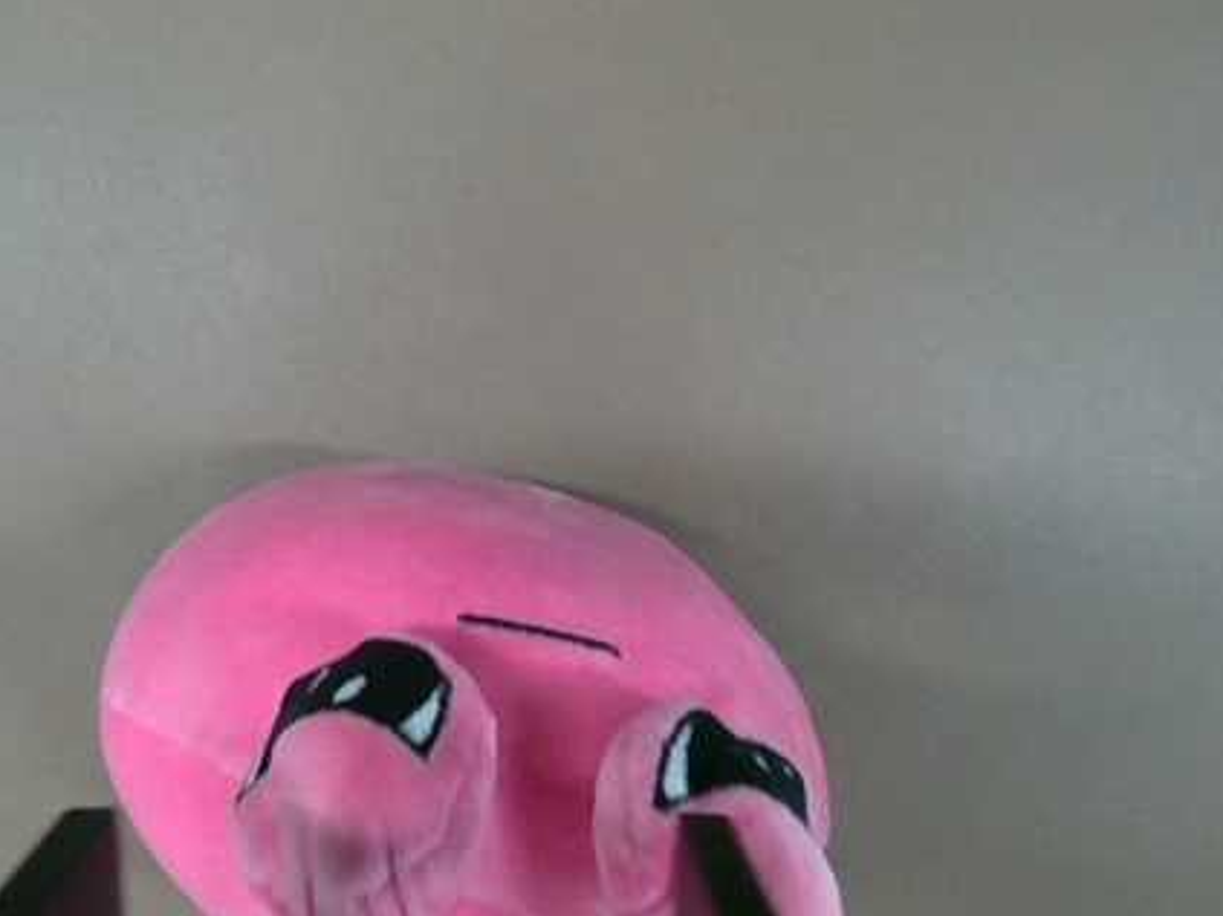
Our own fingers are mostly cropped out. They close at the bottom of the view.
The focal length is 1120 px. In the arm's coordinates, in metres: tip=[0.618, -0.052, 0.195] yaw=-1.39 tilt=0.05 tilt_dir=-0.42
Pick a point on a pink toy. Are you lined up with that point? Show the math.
Pink toy: at (420, 703)
Where the gripper would land: (398, 857)
Offset right in the image: about 0.004 m
Offset up in the image: about 0.022 m
Image right, in the arm's axes = (cos(yaw), sin(yaw)) = (cos(-1.39), sin(-1.39)) = (0.180, -0.984)
Image up, in the arm's axes = (-sin(yaw), cos(yaw)) = (0.984, 0.180)
Move = offset right * image right + offset up * image up = 0.004 * (0.180, -0.984) + 0.022 * (0.984, 0.180) = (0.022, 0.000) m
Target = tip + move = (0.618, -0.052) + (0.022, 0.000) = (0.640, -0.052) m
Distance to move = sqrt(0.022^2 + 0.000^2) = 0.022 m
Lined up (within 0.02 m)? 0.022 >= 0.02, so no
